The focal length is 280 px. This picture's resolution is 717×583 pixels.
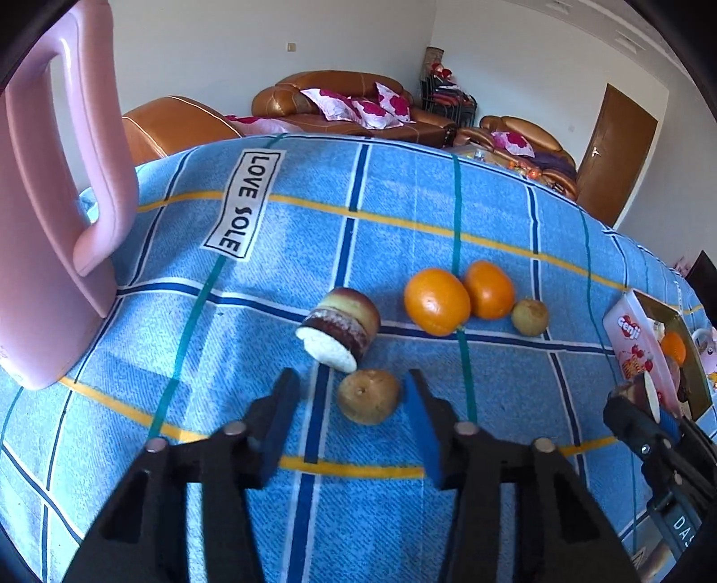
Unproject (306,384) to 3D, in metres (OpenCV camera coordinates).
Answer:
(-0.021, 0.037, 0.126)

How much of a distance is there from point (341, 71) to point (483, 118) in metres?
1.978

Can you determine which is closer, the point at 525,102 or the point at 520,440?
the point at 520,440

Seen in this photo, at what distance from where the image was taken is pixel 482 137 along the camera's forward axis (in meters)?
2.394

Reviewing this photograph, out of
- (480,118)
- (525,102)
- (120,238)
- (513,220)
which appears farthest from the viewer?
(480,118)

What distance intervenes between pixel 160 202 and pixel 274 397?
0.636ft

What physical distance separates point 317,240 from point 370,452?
127 mm

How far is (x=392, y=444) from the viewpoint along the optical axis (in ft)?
0.369

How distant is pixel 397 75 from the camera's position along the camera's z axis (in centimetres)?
245.2

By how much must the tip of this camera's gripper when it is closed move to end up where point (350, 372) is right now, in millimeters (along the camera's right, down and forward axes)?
(0, -3, -2)

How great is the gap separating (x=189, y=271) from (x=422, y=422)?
0.497 ft

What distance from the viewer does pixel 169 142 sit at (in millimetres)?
571

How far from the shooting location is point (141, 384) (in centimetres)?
10.8

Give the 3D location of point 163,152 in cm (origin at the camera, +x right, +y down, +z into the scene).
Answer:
(-54.4, -44.8, 56.6)

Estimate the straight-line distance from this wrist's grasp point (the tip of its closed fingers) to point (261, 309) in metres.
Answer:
0.061

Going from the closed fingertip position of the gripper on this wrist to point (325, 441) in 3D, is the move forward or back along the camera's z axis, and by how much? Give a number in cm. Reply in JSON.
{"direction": "back", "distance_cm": 2.1}

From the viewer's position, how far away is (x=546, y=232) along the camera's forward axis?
0.193m

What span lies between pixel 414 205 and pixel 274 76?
7.982ft

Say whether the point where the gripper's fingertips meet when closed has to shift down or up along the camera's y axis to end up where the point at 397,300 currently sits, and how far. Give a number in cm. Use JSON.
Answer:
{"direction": "up", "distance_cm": 3.8}

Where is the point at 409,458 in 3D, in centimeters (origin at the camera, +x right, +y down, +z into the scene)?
(2.7, 6.8, 10.8)

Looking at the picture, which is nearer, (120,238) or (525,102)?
(120,238)

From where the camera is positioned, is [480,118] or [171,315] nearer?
[171,315]

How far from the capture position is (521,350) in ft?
0.500

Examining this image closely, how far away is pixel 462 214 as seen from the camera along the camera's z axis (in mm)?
190

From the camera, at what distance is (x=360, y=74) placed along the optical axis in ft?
6.590

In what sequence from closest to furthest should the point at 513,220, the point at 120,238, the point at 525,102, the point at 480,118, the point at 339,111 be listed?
the point at 120,238 → the point at 513,220 → the point at 339,111 → the point at 525,102 → the point at 480,118

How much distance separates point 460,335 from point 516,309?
0.047 m
